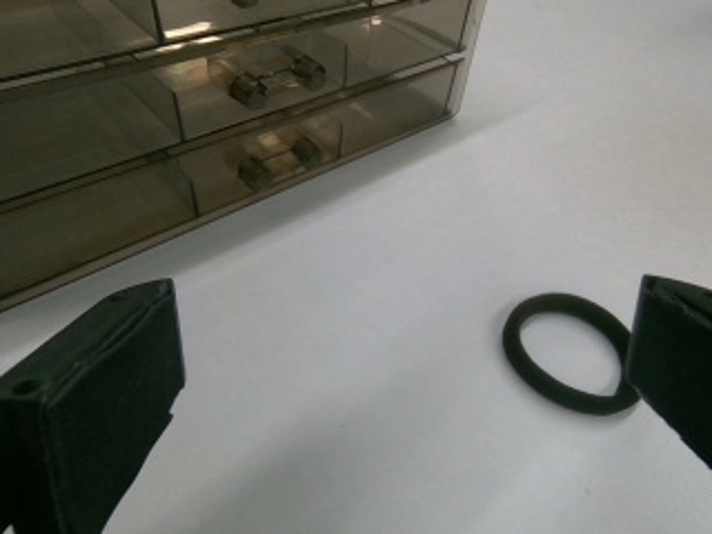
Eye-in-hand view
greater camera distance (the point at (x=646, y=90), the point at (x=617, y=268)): The point at (x=646, y=90)
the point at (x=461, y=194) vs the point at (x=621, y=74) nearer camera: The point at (x=461, y=194)
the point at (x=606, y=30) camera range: 376 millimeters
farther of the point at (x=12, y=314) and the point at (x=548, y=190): The point at (x=548, y=190)
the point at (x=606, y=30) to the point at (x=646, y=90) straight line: 96 millimeters
